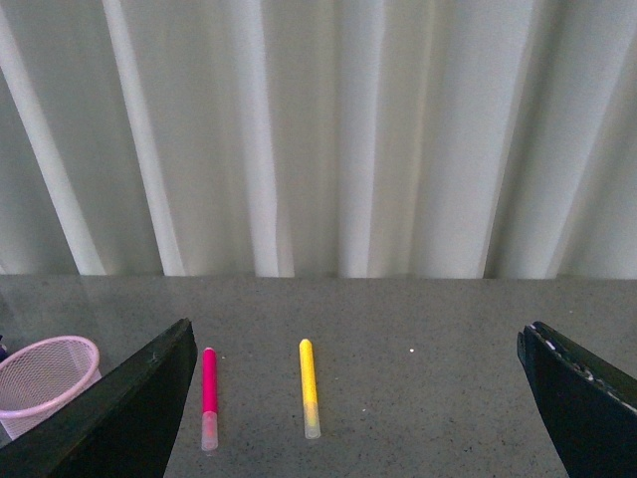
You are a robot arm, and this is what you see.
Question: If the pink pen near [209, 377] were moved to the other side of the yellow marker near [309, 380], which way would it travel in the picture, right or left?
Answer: right

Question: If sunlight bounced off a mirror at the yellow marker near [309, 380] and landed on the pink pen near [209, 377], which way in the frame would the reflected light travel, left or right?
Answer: left

